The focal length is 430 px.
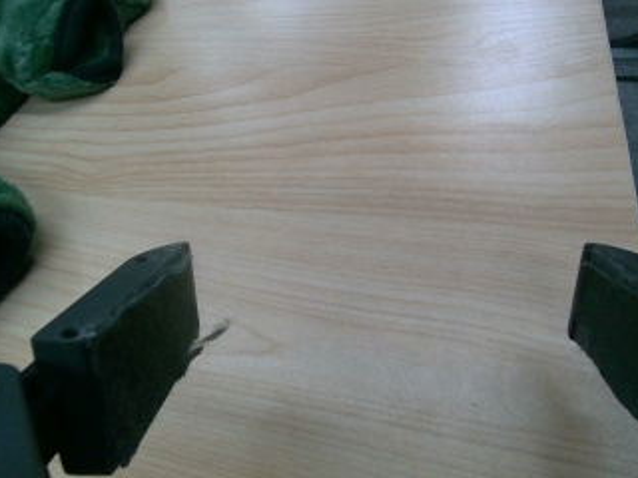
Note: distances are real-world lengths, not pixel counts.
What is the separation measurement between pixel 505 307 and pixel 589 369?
0.026m

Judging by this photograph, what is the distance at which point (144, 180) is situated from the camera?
183 mm

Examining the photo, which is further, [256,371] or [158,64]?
[158,64]

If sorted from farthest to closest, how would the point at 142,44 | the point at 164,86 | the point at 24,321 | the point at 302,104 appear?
the point at 142,44
the point at 164,86
the point at 302,104
the point at 24,321

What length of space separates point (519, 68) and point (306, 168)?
0.330 ft

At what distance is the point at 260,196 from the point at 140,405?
10.1 centimetres

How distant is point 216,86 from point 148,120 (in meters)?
0.035

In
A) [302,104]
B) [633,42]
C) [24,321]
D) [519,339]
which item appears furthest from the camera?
[633,42]

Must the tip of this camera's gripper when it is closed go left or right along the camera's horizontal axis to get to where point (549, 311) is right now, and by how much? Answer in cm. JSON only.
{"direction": "right", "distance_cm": 4.8}

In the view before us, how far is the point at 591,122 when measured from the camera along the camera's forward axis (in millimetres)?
153

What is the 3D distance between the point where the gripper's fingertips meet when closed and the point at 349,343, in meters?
0.028

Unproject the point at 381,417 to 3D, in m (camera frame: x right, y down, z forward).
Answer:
(0.016, 0.046, 0.111)

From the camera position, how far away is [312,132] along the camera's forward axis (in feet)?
0.588

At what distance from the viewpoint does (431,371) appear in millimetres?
115

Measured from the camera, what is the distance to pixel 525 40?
0.614ft

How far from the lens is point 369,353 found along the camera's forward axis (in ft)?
0.398

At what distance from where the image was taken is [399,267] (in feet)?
0.443

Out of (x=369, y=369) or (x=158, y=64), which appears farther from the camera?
(x=158, y=64)

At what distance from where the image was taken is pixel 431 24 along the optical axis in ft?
0.681

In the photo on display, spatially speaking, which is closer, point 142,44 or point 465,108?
point 465,108

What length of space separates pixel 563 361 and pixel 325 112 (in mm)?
130

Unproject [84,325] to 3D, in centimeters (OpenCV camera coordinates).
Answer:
(-3.4, 1.2, 6.4)

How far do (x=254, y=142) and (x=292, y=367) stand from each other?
9.9 cm

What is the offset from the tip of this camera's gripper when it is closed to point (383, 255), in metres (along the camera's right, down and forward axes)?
(0.004, -0.001, 0.027)

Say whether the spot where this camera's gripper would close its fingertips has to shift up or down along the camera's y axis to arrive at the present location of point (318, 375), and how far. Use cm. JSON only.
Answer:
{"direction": "down", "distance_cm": 3.2}

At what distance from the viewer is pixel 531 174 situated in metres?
0.145

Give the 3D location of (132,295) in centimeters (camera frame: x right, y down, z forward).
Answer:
(-3.0, 0.9, 7.3)
